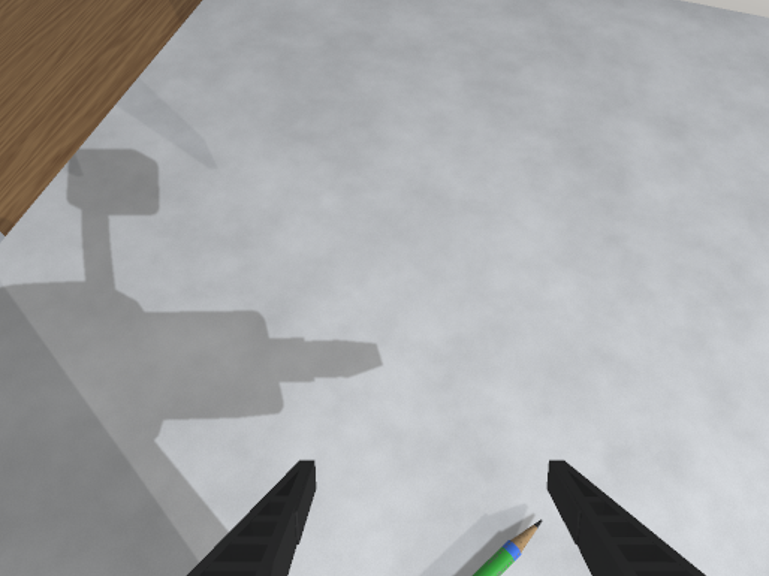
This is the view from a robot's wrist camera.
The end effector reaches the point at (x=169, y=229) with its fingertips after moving 0.178m left, 0.074m up and 0.213m forward.
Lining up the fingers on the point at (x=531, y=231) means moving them 0.087m right and 0.072m up.
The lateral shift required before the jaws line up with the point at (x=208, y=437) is 0.123m left.
